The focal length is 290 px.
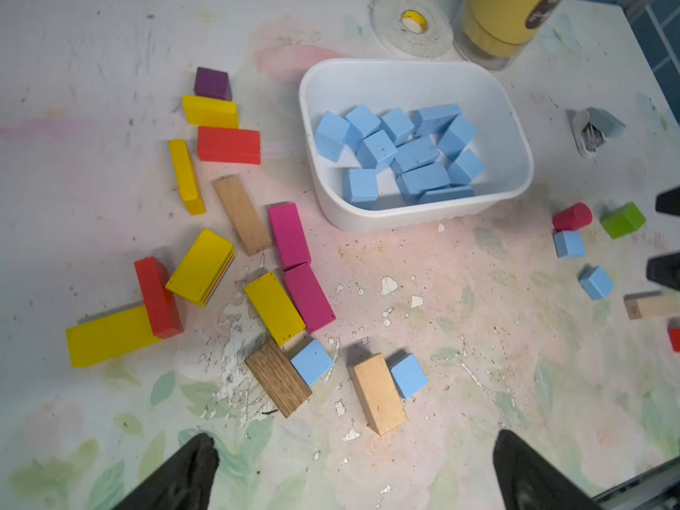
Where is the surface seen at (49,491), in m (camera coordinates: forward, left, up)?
(0.206, 0.211, -0.161)

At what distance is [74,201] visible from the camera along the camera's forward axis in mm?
272

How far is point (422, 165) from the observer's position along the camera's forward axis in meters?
0.342

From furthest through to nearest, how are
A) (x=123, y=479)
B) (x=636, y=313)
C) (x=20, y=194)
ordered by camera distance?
(x=636, y=313)
(x=20, y=194)
(x=123, y=479)

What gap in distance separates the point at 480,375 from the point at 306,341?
0.191 meters

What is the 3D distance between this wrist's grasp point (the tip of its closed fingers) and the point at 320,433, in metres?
0.186

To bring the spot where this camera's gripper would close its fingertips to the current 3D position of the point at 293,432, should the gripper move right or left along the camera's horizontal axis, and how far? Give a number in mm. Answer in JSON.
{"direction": "left", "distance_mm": 45}

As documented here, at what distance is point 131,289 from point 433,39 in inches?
19.02

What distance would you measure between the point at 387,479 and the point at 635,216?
17.77 inches

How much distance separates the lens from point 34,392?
223 millimetres

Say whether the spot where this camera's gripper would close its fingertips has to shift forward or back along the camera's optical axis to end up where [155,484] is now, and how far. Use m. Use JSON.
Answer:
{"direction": "back", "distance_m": 0.019}

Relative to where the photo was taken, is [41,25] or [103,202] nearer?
[103,202]

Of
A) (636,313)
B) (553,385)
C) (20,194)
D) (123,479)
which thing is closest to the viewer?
(123,479)

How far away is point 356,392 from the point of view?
0.262 meters

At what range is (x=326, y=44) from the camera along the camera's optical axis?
0.392 metres

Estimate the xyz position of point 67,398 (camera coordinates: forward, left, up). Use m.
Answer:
(0.226, 0.212, -0.105)

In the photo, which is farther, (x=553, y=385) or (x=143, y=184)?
(x=553, y=385)

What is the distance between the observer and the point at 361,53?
1.317 ft

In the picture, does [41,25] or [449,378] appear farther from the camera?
[41,25]

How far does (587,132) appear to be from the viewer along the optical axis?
0.420 meters

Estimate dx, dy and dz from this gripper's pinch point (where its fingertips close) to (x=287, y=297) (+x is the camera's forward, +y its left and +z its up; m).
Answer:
(0.175, 0.053, 0.018)

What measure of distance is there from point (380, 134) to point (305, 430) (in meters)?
0.291

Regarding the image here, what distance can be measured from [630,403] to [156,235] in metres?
0.564

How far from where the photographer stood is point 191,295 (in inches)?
9.45

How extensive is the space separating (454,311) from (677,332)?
33.7cm

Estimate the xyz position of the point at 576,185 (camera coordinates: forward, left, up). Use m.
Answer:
(0.416, -0.355, 0.095)

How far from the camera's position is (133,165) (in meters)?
0.293
